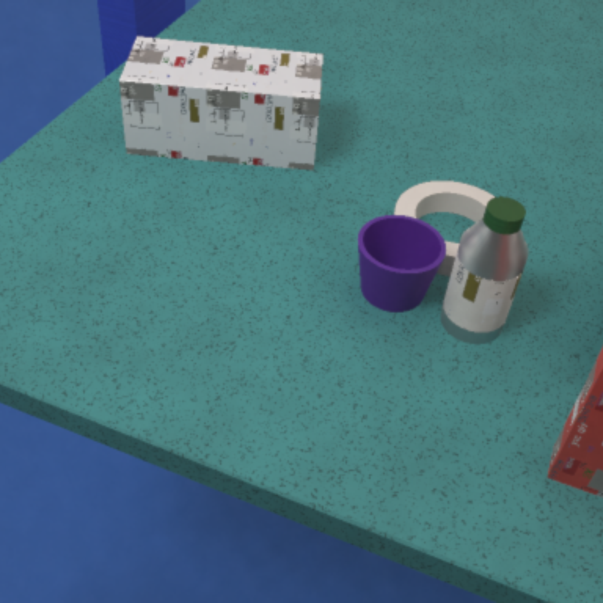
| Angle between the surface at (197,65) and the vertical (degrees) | 90° |
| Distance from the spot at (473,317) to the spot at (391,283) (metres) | 0.072 m |
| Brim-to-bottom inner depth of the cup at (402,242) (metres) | 0.053 m |
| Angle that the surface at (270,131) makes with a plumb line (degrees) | 0° |
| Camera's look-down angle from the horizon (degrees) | 45° |
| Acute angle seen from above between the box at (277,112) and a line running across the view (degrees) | 3° |
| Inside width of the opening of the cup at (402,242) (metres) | 0.066 m |
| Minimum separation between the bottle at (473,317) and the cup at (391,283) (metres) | 0.010 m |
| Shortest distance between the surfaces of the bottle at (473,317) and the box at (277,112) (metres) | 0.219 m |
